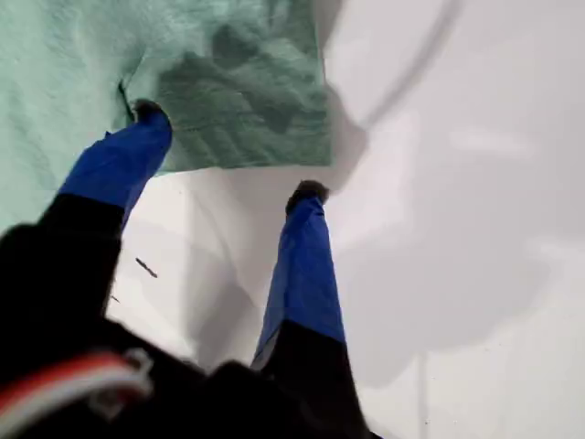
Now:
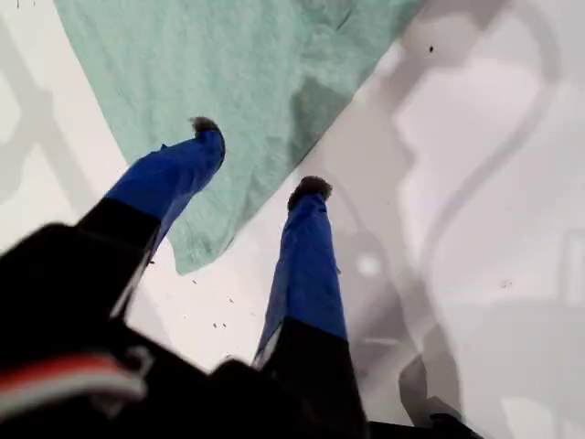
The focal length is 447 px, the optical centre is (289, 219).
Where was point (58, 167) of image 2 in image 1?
out of view
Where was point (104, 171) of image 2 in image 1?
out of view
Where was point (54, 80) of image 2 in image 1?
out of view
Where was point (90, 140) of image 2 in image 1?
out of view
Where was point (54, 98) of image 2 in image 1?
out of view
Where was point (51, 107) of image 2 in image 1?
out of view
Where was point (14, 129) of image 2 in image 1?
out of view
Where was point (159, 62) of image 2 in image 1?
out of view
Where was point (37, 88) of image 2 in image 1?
out of view
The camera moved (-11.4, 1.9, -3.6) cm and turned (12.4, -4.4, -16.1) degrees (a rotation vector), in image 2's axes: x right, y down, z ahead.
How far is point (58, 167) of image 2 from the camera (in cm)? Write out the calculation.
In image 1: out of view, so can't triangulate
Depth: about 38.6 cm
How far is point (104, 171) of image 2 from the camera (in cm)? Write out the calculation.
In image 1: out of view, so can't triangulate
Depth: about 36.7 cm
